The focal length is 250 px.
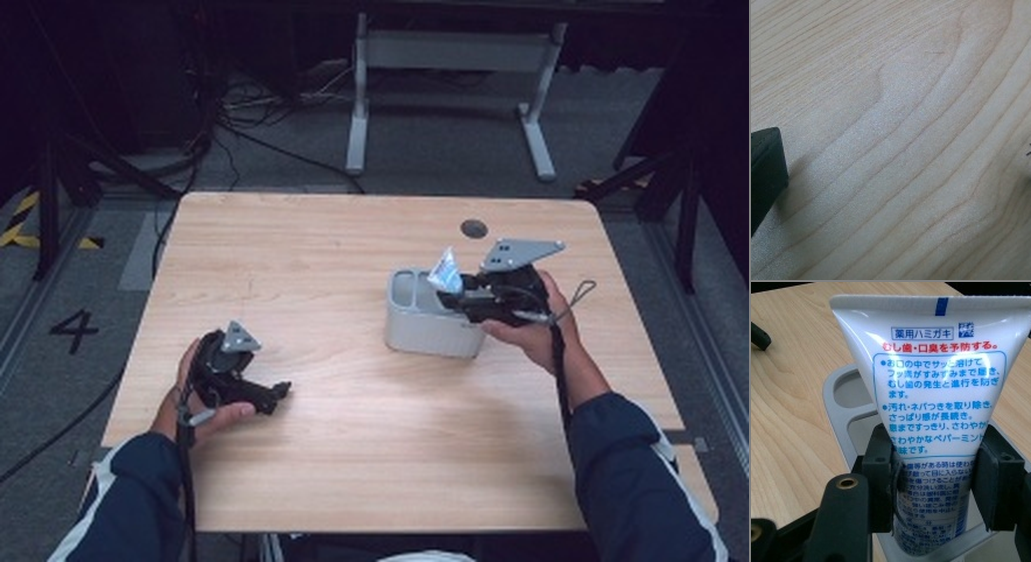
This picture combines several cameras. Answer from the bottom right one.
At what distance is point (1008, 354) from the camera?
73mm

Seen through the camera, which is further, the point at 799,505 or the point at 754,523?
the point at 799,505

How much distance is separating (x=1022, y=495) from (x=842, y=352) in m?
0.319

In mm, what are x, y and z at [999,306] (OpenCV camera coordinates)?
(31, -33, 70)

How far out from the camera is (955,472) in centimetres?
8.1

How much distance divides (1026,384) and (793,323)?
34.2 centimetres

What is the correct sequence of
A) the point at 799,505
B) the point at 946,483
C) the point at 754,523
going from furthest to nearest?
the point at 799,505 → the point at 946,483 → the point at 754,523

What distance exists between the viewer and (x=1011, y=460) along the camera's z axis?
6.9 centimetres

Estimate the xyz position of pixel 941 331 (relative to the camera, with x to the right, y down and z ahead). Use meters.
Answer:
(0.015, -0.026, 0.072)

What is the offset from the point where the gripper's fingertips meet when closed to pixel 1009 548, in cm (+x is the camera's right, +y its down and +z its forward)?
(7.6, 9.4, 8.2)

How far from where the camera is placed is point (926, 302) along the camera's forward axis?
70mm

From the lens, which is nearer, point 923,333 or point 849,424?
point 923,333

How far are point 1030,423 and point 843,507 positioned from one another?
0.277 metres

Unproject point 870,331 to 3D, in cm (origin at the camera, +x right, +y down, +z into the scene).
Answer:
(-0.6, -2.6, 7.5)

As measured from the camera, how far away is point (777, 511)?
0.702 ft

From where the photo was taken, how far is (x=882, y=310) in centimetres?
7.3

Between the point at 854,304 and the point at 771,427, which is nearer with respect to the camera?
the point at 854,304

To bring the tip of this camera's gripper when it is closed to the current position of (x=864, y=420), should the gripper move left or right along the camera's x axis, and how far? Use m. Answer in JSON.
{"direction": "left", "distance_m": 0.032}

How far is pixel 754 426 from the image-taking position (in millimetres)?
267

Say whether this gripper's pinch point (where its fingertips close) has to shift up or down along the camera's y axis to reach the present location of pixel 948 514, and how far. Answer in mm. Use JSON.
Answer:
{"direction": "down", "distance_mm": 25}

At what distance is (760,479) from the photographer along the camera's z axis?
0.758 ft

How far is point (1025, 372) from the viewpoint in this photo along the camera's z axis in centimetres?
33.4

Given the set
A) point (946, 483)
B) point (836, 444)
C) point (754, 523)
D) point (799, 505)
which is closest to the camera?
point (754, 523)

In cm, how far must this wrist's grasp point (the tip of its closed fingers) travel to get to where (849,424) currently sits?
4.3

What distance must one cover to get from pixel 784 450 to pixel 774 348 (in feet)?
0.548

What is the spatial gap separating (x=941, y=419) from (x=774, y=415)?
0.791 ft

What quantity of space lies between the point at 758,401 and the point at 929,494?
26.2cm
